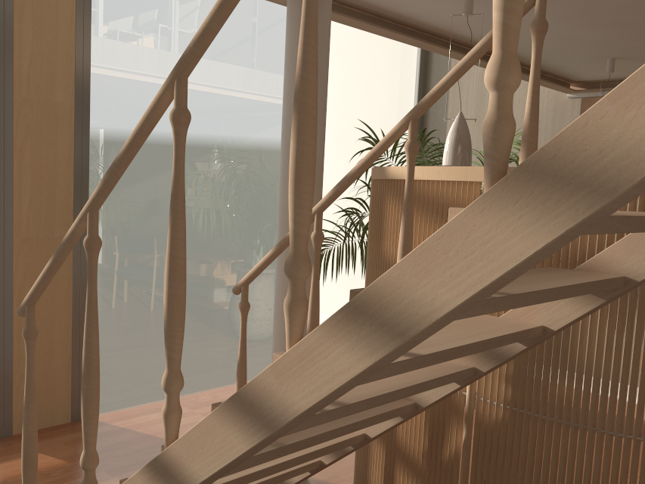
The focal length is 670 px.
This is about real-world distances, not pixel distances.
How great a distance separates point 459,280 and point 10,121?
3423 mm

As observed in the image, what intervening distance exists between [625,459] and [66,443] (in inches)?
120

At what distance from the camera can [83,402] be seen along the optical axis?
193 cm

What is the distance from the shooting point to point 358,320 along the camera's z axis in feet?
3.89

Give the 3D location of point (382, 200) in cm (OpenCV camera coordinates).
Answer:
(25, -17, 275)

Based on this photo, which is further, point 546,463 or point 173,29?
point 173,29

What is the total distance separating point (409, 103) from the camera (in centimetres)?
640

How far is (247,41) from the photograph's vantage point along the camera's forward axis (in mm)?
4933

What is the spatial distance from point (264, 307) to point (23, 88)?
2.39 m

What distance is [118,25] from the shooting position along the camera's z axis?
419 centimetres

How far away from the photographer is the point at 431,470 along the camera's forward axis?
2.43 meters

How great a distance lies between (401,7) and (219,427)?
2.64 m

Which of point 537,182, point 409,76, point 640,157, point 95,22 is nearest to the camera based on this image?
point 640,157

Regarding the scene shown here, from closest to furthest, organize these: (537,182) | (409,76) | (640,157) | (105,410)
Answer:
(640,157) → (537,182) → (105,410) → (409,76)

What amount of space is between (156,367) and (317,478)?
5.23ft

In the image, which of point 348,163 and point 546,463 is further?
point 348,163

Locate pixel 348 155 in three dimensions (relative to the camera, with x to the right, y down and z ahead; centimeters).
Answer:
(23, -75, 585)

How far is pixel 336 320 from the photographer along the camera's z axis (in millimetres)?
1221

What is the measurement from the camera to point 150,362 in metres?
4.57

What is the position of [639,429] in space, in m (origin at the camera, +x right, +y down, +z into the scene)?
(0.93, 0.55, 1.97)

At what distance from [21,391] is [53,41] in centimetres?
205

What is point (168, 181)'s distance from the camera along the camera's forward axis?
14.9 ft

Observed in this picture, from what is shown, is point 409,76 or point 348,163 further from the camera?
point 409,76
